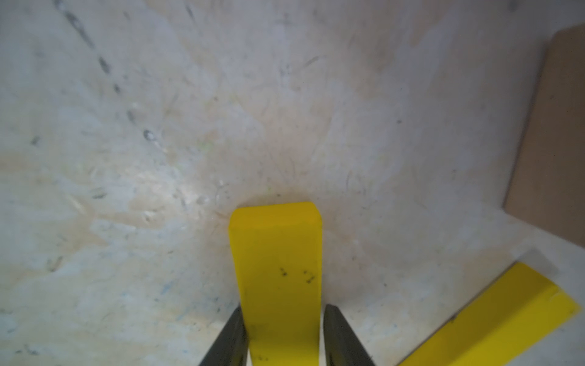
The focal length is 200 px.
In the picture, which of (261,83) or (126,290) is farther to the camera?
(126,290)

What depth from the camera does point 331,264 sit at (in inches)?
3.39

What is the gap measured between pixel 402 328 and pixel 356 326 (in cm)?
2.6

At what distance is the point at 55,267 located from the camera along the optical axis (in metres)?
0.073

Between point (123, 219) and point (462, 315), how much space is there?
0.158 meters

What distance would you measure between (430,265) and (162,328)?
0.398ft

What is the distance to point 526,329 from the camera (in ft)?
0.310

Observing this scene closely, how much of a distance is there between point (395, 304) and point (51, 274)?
14.3 centimetres

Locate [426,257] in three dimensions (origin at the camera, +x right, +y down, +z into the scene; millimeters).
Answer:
(61, 28, 90)

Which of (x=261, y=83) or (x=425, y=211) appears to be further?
(x=425, y=211)

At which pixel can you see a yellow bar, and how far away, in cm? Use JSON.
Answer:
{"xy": [278, 269], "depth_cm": 7.0}

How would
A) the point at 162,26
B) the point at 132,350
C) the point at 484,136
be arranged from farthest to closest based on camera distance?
the point at 132,350, the point at 484,136, the point at 162,26

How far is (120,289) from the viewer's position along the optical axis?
7.9 cm

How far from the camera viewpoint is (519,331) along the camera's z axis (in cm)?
9.5

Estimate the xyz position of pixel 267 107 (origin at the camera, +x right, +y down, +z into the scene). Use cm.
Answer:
(-0.6, -2.2, 6.1)

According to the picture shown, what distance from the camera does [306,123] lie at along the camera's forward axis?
0.210 feet

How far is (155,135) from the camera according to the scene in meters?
0.061

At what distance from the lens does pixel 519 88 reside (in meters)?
0.067
